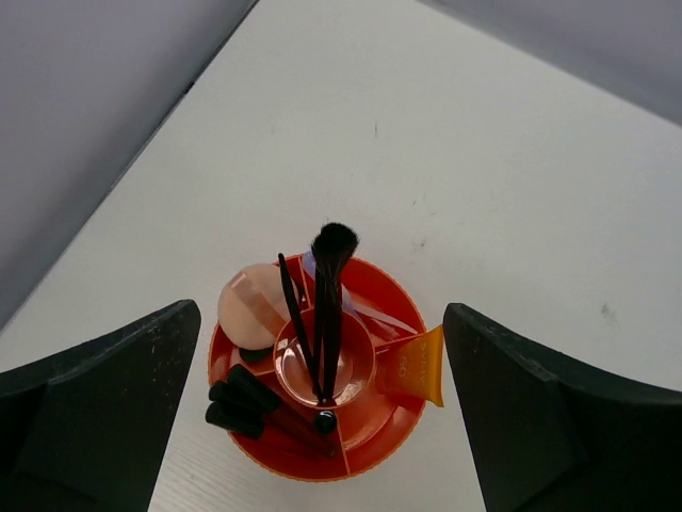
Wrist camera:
Prompt: Relative to the gripper in the camera image, which side does the orange-white tube near (410, 368) occupy, left or right?
A. right
B. left
Response: A. right

Prompt: If this picture were rotated 90 degrees clockwise, which of the orange-white tube near (410, 368) or the brush near (335, 245) would be further left?
A. the orange-white tube
B. the brush
Response: A. the orange-white tube

Prompt: Reading the photo row by row from the bottom, which of the orange-white tube near (410, 368) or the brush near (335, 245) would you reach first?
A. the orange-white tube
B. the brush
Response: A. the orange-white tube

